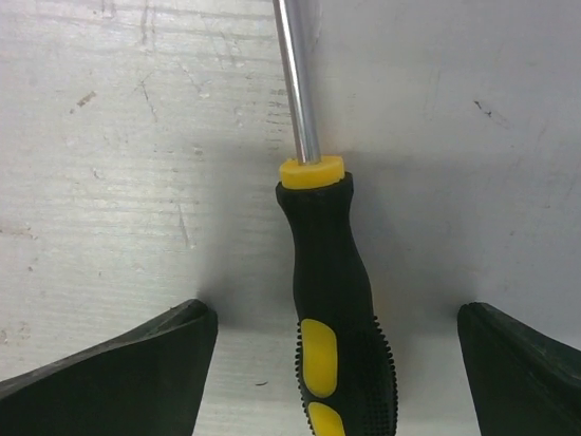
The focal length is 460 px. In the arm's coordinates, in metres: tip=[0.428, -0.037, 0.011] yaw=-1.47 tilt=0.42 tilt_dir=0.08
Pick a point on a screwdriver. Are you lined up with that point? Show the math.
Screwdriver: at (343, 354)
Where the gripper would land: (335, 308)
Error right in the picture ≈ 0.002 m
Error up in the picture ≈ 0.002 m
Picture right, in the arm's axes = (cos(yaw), sin(yaw)) = (cos(-1.47), sin(-1.47)) = (0.101, -0.995)
Picture up, in the arm's axes = (-sin(yaw), cos(yaw)) = (0.995, 0.101)
Move = error right × picture right + error up × picture up = 0.002 × (0.101, -0.995) + 0.002 × (0.995, 0.101) = (0.002, -0.002) m
Target = tip + move = (0.428, -0.037) + (0.002, -0.002) = (0.430, -0.039) m
Distance to move = √(0.002² + (-0.002)²) = 0.003 m
Lined up (within 0.02 m)? 0.003 < 0.02, so yes
